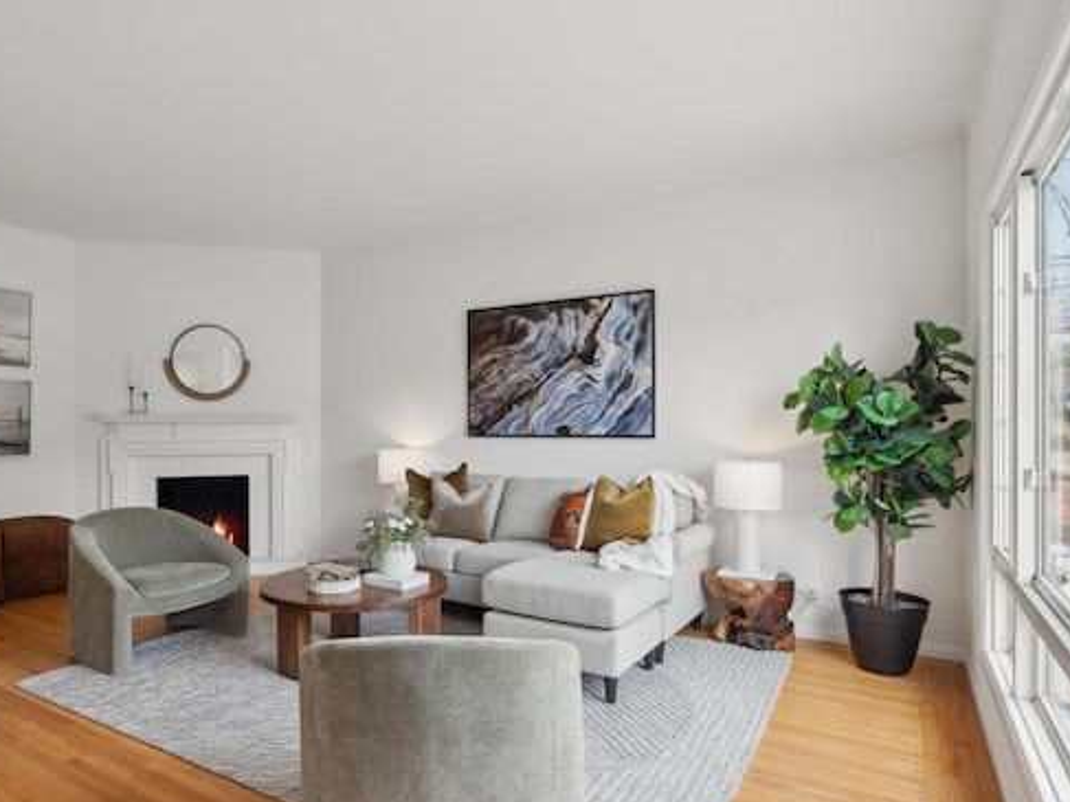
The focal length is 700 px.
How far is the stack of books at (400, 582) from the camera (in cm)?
341.8
